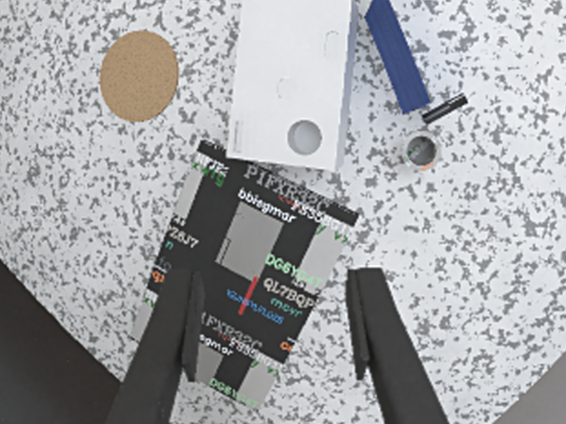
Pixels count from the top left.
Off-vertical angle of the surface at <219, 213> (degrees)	90
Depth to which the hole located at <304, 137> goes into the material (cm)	2.7
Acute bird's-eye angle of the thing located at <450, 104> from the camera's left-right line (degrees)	29
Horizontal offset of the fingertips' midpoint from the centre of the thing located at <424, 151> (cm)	6.1
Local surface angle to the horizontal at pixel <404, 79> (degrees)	76
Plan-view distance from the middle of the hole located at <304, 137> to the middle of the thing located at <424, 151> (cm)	9.7
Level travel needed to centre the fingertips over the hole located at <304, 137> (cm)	5.7
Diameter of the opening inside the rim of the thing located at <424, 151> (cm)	2.5
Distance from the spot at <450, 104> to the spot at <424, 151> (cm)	4.9
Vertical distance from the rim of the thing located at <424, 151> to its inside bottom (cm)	3.9
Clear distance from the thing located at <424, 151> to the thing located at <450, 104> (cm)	0.6
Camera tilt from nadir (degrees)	18
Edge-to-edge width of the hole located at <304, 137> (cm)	2.9
